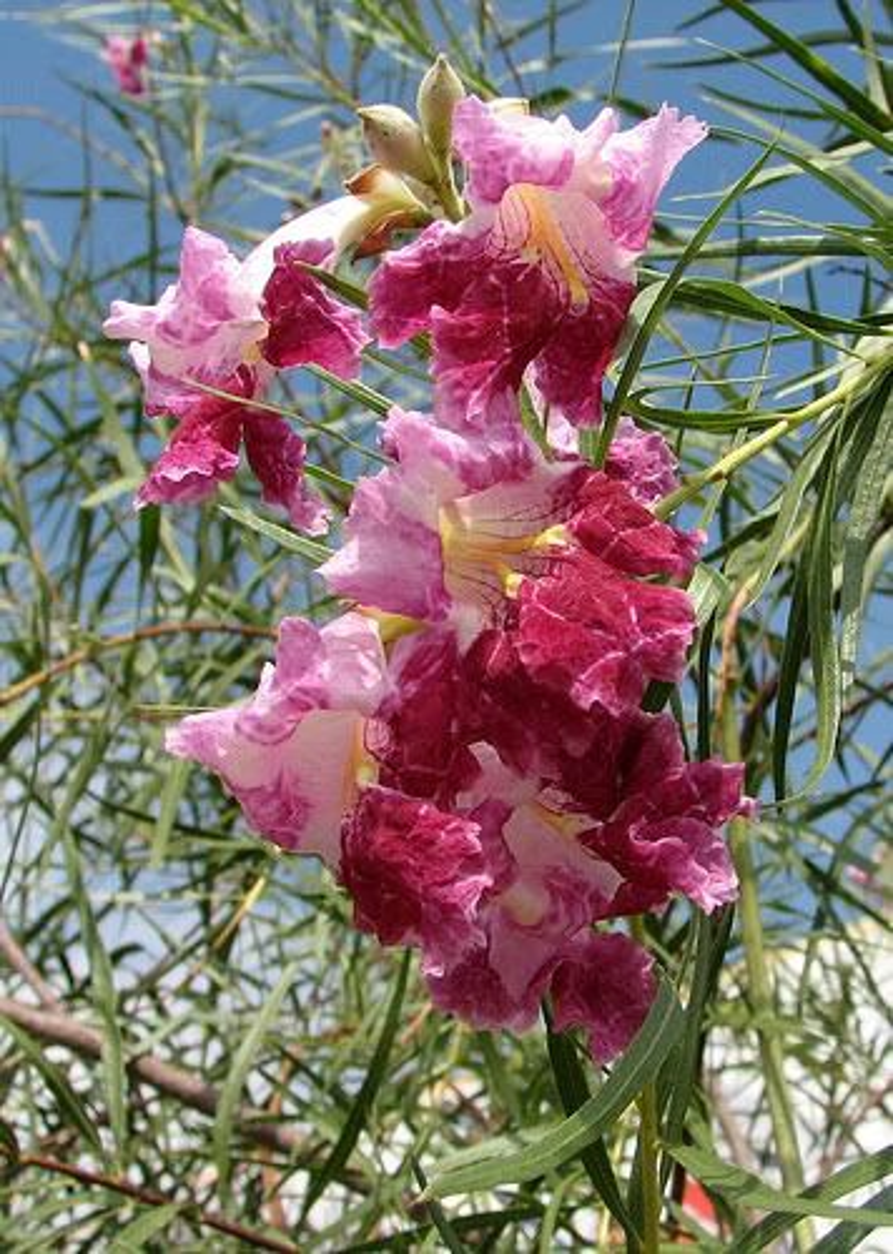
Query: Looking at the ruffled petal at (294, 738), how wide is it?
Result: About 1.2in.
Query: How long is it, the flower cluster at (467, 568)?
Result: About 5.0in.
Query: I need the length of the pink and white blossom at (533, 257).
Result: About 2.0in.
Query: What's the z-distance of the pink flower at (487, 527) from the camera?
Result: About 15.3in.
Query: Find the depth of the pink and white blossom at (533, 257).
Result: About 15.5in.
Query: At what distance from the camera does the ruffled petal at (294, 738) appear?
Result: About 15.2in.
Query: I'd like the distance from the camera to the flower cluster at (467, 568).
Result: About 15.3in.
